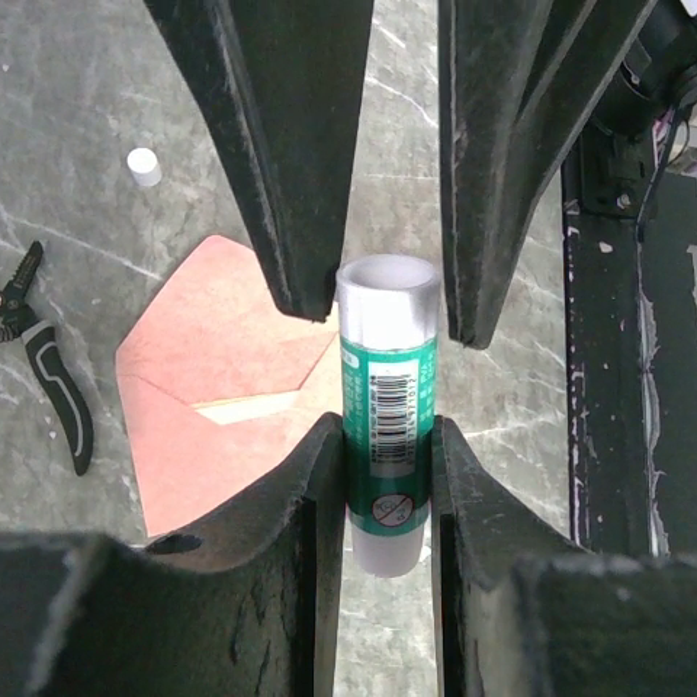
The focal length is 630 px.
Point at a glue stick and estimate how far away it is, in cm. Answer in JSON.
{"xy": [388, 286], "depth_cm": 11.3}
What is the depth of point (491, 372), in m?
0.481
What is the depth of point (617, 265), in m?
0.523
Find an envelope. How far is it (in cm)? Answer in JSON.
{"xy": [227, 366], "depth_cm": 43.9}
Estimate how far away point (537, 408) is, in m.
0.482
